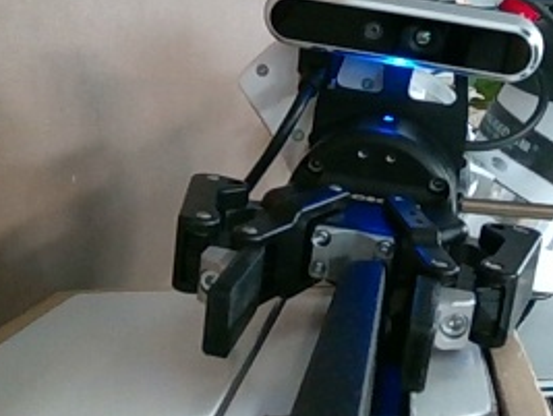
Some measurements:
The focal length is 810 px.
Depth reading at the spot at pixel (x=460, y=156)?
11.9 inches
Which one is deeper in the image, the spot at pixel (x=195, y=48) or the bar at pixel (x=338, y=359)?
The spot at pixel (x=195, y=48)
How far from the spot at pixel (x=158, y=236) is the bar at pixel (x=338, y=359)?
16.1 inches
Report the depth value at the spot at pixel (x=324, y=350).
6.4 inches
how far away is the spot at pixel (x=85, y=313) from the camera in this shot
13.8 inches
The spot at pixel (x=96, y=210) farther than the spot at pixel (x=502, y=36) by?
6.7 inches
